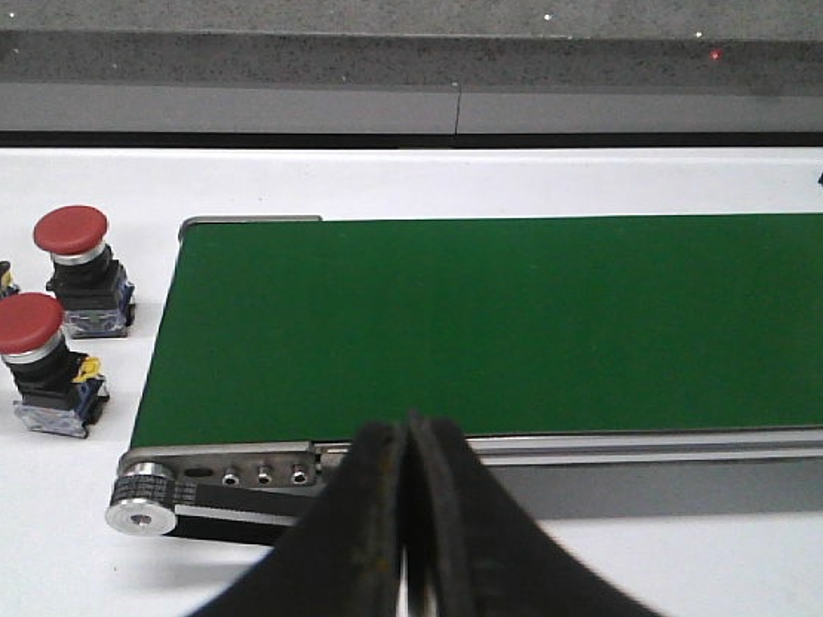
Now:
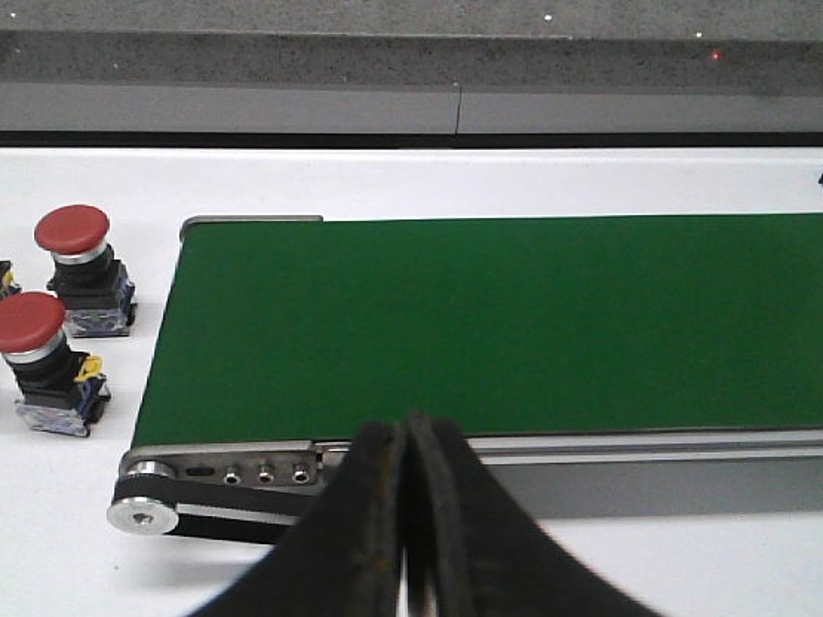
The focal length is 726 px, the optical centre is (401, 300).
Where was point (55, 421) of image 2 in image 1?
[54, 422]
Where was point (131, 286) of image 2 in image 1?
[130, 287]
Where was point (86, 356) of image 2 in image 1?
[85, 357]
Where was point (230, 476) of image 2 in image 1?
[228, 477]
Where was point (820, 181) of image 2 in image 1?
[820, 181]
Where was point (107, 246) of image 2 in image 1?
[106, 247]
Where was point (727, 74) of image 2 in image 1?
[727, 74]
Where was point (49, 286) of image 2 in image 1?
[48, 287]
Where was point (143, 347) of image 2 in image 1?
[141, 348]
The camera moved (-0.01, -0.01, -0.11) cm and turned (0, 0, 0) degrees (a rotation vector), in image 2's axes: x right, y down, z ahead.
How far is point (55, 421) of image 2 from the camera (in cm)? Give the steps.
Same point in image 1: (54, 422)
Lens distortion: small
With the camera's turn undone = (54, 422) rotated by (0, 0, 0) degrees = (54, 422)
Shift in x = 54 - 55 = -1 px, too small to triangulate
Depth by eye ≈ 37.7 cm
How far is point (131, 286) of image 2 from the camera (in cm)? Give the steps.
Same point in image 1: (130, 287)
Lens distortion: small
With the camera's turn undone = (130, 287) rotated by (0, 0, 0) degrees = (130, 287)
Shift in x = 130 - 131 = -1 px, too small to triangulate
Depth by eye ≈ 44.3 cm
